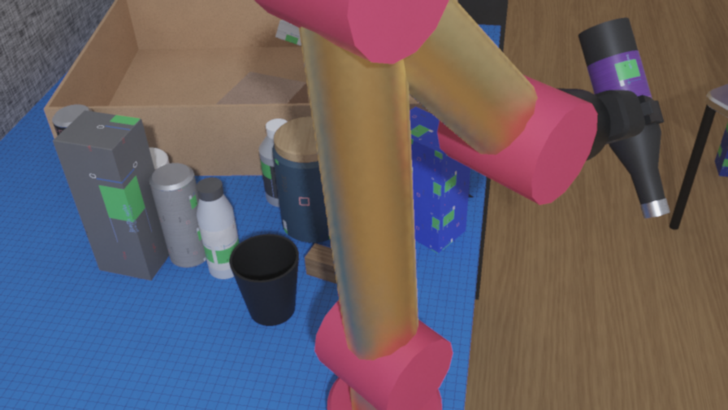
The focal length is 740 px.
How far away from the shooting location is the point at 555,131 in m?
0.556

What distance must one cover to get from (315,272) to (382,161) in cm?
44.4

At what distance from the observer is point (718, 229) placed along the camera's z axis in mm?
2229

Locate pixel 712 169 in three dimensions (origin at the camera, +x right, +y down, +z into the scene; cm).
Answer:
(115.4, -11.7, 245.5)

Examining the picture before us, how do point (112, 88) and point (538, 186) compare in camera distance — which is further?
point (112, 88)

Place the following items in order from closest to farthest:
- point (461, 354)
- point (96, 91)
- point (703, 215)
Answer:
point (461, 354) < point (96, 91) < point (703, 215)

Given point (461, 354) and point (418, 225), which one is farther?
point (418, 225)

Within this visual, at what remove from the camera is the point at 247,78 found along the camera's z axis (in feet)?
3.867

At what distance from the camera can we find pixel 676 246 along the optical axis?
217.8 cm

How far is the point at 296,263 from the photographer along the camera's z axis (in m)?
0.834

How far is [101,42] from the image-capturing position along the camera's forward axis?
1.232 m

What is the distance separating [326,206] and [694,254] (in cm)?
187.4

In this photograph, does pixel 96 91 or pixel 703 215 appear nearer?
pixel 96 91

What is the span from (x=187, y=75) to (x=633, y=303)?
1345mm

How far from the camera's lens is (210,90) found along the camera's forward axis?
4.230ft

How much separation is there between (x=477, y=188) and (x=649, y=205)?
264 millimetres

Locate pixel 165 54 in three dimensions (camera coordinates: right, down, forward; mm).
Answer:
(-374, -284, 1398)

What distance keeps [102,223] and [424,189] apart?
392 mm

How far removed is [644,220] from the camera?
2270 millimetres

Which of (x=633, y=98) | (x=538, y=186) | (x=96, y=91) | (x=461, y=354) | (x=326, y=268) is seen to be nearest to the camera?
(x=538, y=186)

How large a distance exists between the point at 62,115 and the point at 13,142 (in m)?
0.249

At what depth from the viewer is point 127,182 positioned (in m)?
0.851

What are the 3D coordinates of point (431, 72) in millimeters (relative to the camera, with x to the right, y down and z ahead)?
(44, -86, 486)
